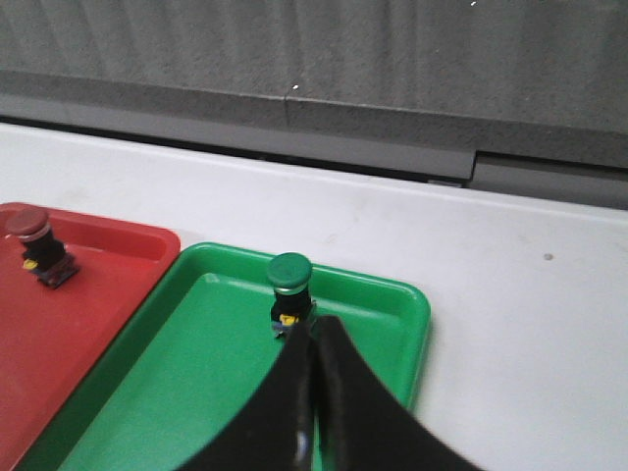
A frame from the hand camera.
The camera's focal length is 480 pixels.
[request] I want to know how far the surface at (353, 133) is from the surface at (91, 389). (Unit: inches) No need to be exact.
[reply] 15
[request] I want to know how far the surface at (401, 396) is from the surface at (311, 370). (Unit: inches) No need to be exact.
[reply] 11
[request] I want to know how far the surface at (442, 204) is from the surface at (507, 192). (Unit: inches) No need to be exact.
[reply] 3
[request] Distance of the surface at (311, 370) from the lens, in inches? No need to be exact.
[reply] 4
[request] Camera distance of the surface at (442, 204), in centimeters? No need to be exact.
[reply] 56
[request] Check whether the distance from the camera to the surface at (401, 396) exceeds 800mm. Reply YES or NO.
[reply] NO
